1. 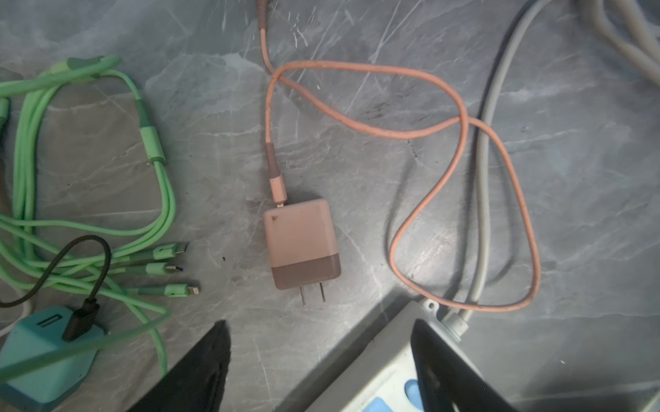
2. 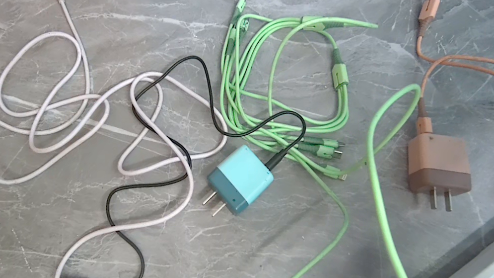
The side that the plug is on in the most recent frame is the right.
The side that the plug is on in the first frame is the left.
